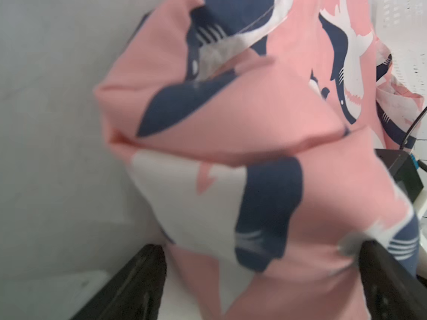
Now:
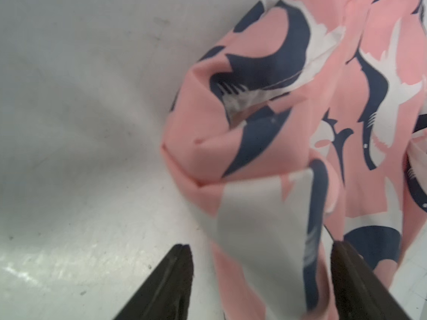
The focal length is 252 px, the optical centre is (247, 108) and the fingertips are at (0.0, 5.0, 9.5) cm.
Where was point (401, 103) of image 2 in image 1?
[360, 54]
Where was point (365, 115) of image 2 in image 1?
[334, 73]
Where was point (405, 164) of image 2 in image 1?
[378, 111]
